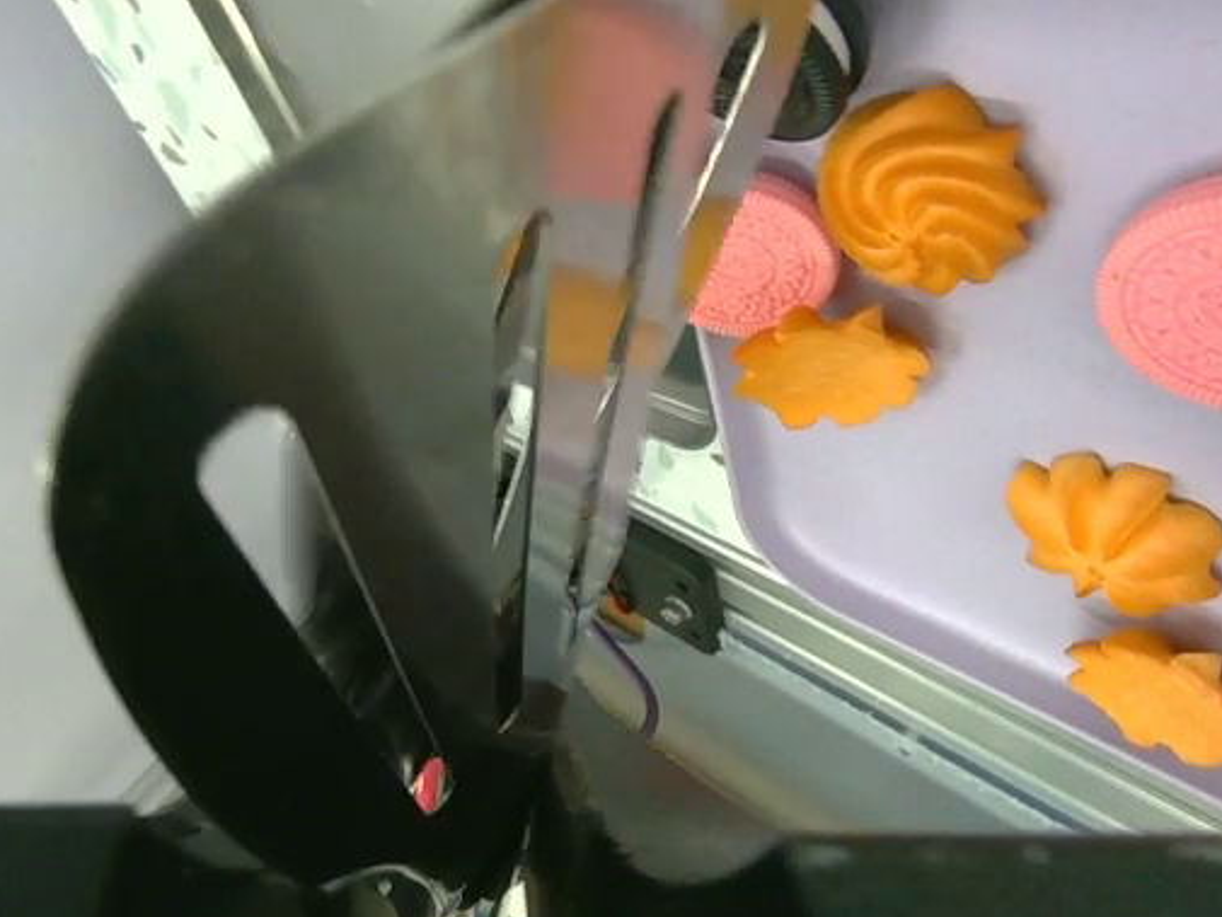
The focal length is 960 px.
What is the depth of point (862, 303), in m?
0.21
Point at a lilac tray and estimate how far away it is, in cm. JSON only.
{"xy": [1090, 42], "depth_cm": 14.2}
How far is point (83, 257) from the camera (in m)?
0.55
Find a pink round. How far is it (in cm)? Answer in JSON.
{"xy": [1165, 267], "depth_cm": 15.3}
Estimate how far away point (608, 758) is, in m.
0.09
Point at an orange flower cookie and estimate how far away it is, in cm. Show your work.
Position in the image: (927, 199)
Opposite edges: (895, 94), (958, 282)
Span in the image = sqrt((958 - 895)^2 + (282 - 94)^2) = 198 px
Physical span: about 3.6 cm
Depth = focal length * physical span / span in the image = 960 * 3.6 / 198 = 17.5 cm
